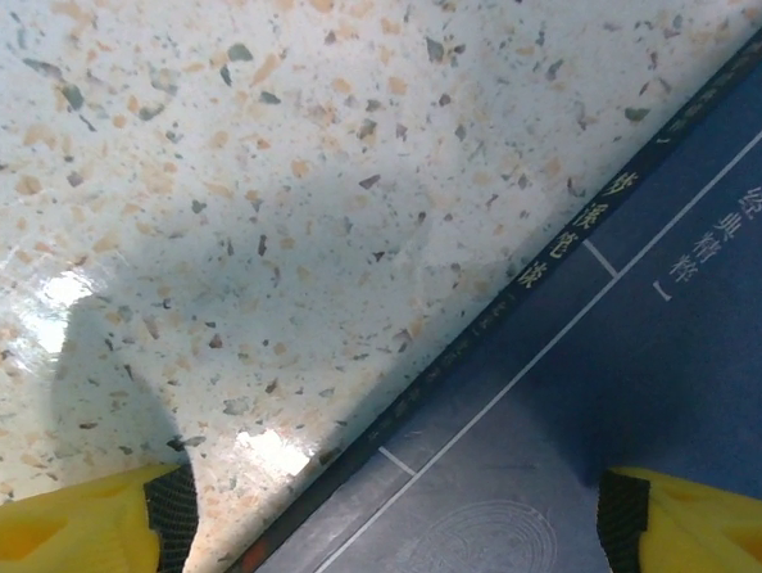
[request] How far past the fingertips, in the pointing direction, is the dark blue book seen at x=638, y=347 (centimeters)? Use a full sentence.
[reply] Along the tool axis, the dark blue book seen at x=638, y=347 sits beyond the tool tip by 0.9 cm.
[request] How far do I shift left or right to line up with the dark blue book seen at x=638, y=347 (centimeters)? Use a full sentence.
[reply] The off-center distance of the dark blue book seen at x=638, y=347 from the gripper centerline is 4.3 cm to the right.
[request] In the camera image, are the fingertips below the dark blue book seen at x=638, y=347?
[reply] Yes.
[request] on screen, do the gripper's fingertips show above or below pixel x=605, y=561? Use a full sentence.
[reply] The gripper's fingertips appear above pixel x=605, y=561 in the photo.
